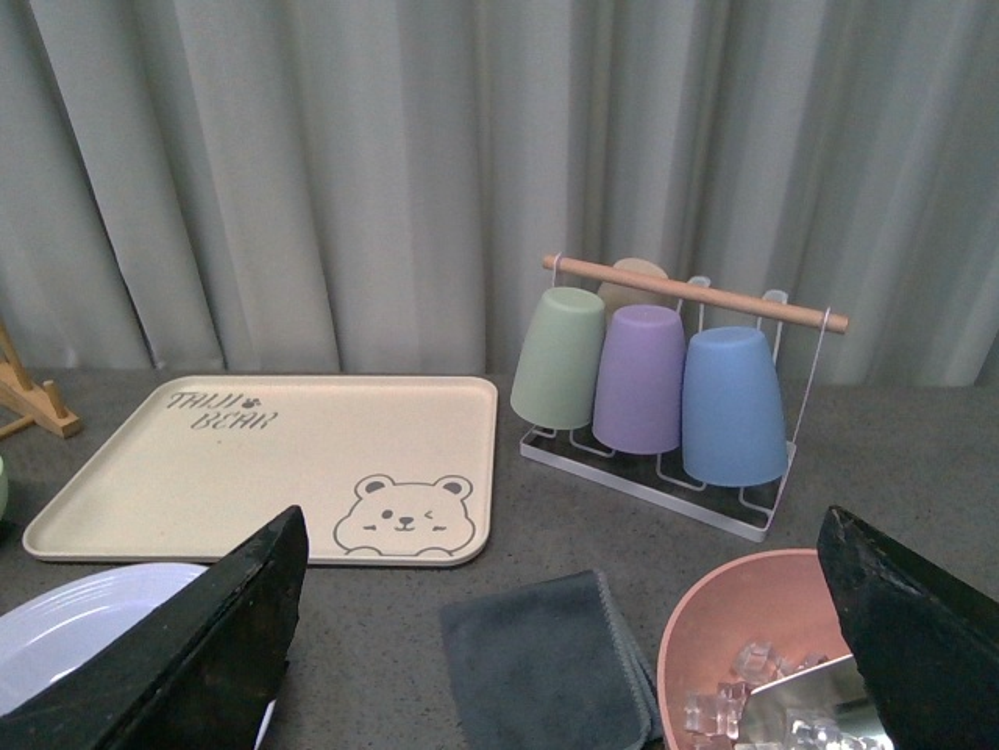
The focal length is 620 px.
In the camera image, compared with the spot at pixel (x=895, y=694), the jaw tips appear higher.
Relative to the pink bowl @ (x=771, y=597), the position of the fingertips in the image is higher.
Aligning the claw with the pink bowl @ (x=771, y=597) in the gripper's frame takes 149 mm right and 217 mm down.
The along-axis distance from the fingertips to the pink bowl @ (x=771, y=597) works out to 173 mm.
